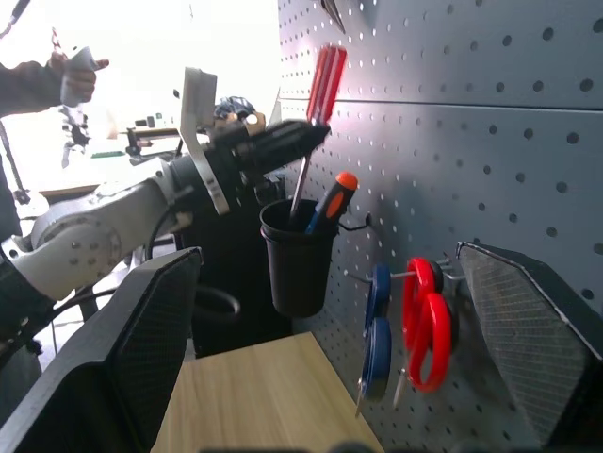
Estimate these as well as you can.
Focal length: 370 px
Which is nearer to us in this shot, the blue tape @ (380, 339) or the black cup? Answer: the blue tape
I need the width of the screwdriver @ (334, 203). Answer: 2.4 centimetres
How long is the screwdriver @ (334, 203) at its longest point? Answer: 6.6 centimetres
What is the Euclidean distance between the blue tape @ (380, 339) and the screwdriver @ (334, 203)? Answer: 14.5 centimetres
What depth would a depth sensor at the camera report for the screwdriver @ (334, 203)? Answer: 35.8 centimetres
